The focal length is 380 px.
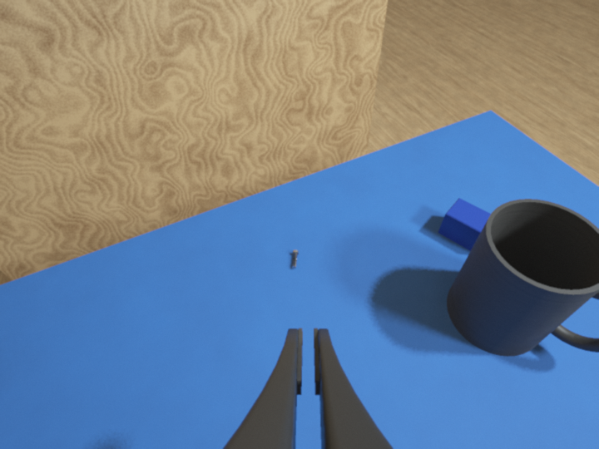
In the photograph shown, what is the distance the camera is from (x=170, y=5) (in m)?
0.499

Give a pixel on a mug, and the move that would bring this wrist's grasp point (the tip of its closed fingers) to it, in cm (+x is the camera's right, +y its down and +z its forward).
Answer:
[515,300], offset (13.6, 1.2, 11.8)

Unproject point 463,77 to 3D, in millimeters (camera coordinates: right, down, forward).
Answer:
(945, -845, 2198)

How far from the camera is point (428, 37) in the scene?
2.528m

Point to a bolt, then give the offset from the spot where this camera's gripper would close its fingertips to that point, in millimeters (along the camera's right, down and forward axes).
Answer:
(294, 258), offset (-7, -5, 232)

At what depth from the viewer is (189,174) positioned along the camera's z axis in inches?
27.62

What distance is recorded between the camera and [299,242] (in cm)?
37.7

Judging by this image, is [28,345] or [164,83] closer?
[28,345]

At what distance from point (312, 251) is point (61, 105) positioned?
1.374 feet

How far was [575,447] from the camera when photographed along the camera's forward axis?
26.0 centimetres

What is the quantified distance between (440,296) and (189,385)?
221mm

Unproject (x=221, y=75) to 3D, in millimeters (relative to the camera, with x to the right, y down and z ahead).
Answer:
(-121, -233, 596)

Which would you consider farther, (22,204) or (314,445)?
(22,204)

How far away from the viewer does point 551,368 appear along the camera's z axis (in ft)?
0.962

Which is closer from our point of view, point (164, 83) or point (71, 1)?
point (71, 1)

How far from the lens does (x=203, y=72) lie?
580 mm

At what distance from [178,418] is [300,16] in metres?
0.561

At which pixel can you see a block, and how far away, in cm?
[463, 223], 34.9 cm

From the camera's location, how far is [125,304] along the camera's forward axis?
33.9 centimetres

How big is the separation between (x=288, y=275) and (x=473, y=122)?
12.78 inches
